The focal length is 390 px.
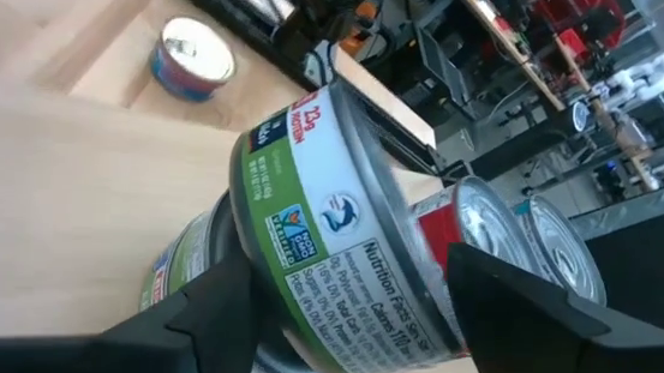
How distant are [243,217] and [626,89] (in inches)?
150.51

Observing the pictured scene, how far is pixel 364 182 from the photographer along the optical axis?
3.20 inches

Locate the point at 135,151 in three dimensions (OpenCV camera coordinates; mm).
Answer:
(-95, -17, 186)

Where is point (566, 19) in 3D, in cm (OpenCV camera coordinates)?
(229.4, -163.8, 385.1)

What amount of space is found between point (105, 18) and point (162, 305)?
0.431 meters

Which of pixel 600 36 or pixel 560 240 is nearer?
pixel 560 240

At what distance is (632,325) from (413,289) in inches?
1.46

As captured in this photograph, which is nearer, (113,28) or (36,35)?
(36,35)

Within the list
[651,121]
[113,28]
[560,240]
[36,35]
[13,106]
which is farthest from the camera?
[651,121]

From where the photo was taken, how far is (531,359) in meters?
0.069

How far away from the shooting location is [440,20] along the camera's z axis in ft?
11.084

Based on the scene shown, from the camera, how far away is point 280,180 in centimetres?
8.6

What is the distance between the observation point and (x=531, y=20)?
374.9cm

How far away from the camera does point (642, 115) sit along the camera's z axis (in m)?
3.850

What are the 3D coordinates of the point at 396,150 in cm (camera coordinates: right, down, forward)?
(11.0, -6.2, 67.0)

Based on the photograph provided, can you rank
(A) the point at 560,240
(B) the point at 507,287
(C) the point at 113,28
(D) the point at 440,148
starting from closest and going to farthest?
1. (B) the point at 507,287
2. (A) the point at 560,240
3. (C) the point at 113,28
4. (D) the point at 440,148

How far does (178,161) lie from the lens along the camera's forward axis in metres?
0.200

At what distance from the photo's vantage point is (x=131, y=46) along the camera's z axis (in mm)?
401

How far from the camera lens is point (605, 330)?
0.063 meters

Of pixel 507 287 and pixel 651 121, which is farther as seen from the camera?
pixel 651 121

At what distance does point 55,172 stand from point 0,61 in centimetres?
23.1

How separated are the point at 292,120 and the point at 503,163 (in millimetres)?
2055

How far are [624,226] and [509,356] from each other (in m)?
1.433
